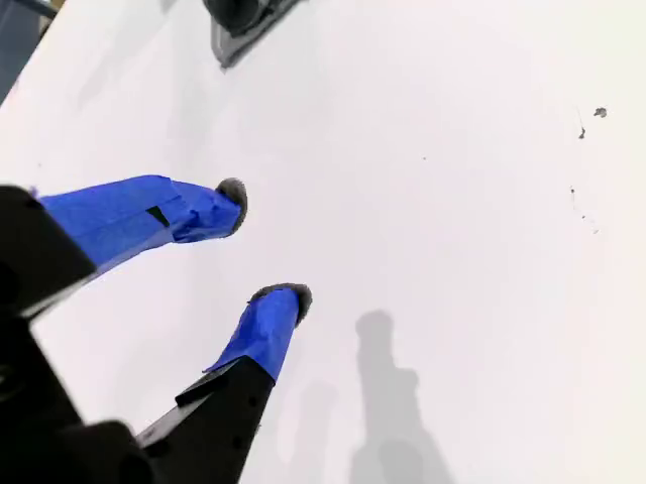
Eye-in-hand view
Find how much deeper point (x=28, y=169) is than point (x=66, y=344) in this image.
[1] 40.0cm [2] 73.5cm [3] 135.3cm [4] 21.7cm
[4]
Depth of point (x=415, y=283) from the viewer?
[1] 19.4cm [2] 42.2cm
[1]
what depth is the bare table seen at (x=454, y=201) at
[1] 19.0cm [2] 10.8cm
[1]
